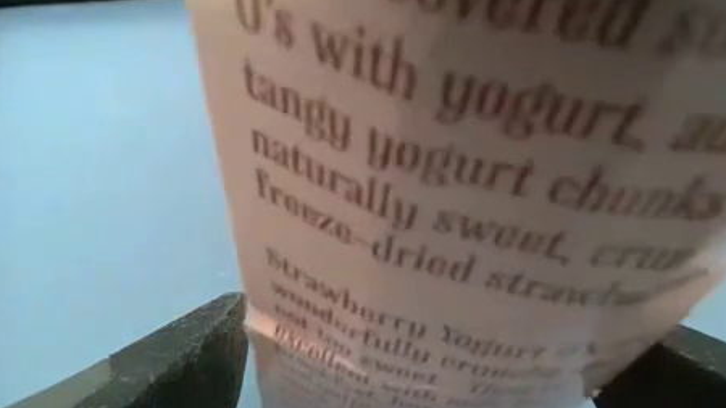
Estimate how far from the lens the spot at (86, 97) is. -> 19.3 cm
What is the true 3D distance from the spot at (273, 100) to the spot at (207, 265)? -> 11.3 cm
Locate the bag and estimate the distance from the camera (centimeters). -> (484, 174), 4.7 cm
